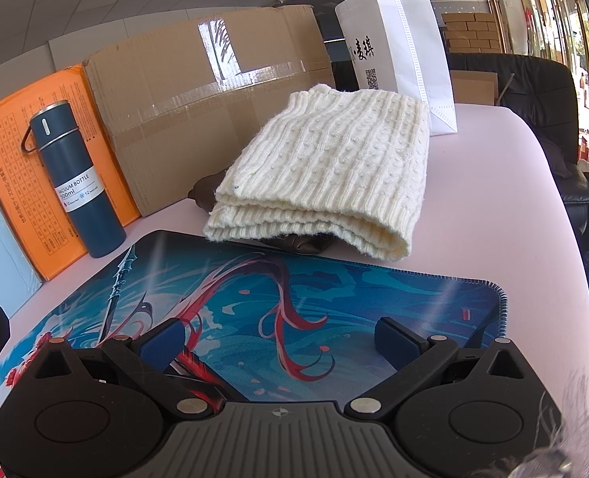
checking depth order, the cream knitted sweater located at (328, 173) or the mat located at (367, 299) nearer the camera?
=> mat
camera to point (189, 161) distance pls
(in cm) Number only.
=> 42.4
How far away does point (24, 231) sit from the point where this was shot? (in cm) Number only.
=> 28.7
What's the distance to point (271, 284) from the camera position? (in cm) Number only.
=> 21.1
